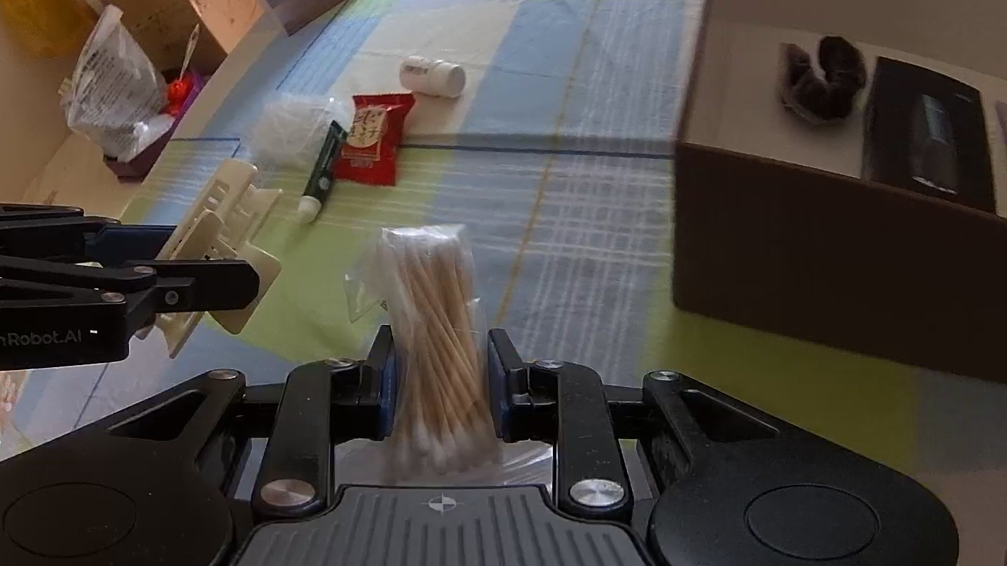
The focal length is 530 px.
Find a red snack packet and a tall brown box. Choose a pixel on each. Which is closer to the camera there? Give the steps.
Red snack packet: at (366, 161), depth ≈ 36.2 cm
Tall brown box: at (785, 243), depth ≈ 15.6 cm
Compare the depths: 15.6 < 36.2
Closer: tall brown box
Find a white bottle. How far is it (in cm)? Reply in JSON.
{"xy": [421, 75], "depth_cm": 37.9}
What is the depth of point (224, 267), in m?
0.197
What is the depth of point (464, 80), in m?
0.382
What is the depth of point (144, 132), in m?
1.012
